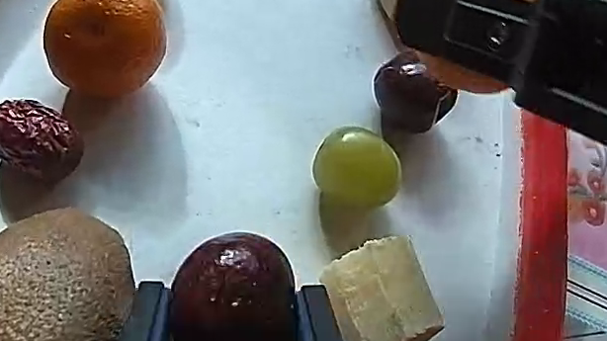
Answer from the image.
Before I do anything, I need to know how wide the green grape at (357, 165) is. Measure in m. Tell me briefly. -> The width of the green grape at (357, 165) is 0.026 meters.
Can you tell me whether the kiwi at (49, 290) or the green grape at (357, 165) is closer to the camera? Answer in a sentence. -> Weighing the kiwi at (49, 290) against the green grape at (357, 165) for camera distance, the nearer is the kiwi.
